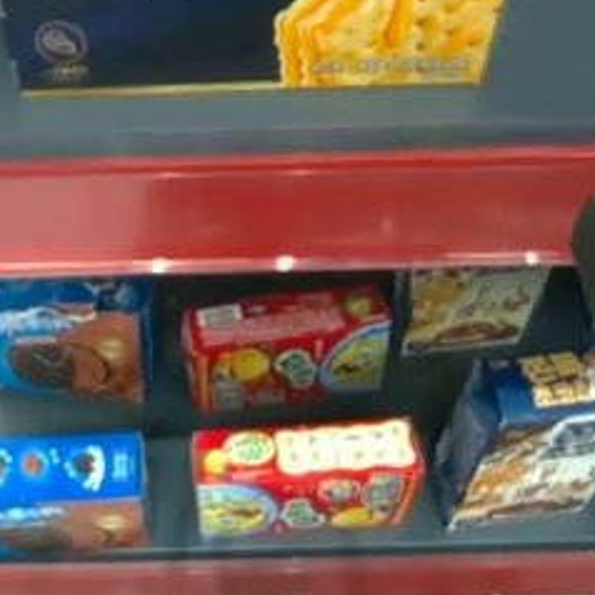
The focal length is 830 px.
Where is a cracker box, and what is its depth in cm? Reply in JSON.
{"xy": [306, 476], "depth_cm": 52.3}
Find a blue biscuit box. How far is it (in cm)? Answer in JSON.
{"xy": [33, 493], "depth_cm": 49.7}
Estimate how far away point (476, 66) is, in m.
0.26
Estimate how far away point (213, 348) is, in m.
0.55
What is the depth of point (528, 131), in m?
0.26
